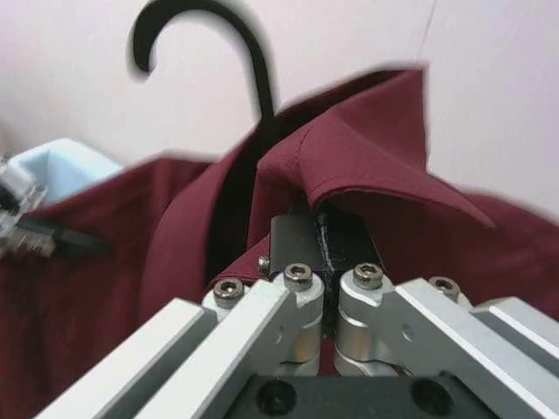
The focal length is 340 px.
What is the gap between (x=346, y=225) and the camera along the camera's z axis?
0.502 feet

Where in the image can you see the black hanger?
(260, 78)
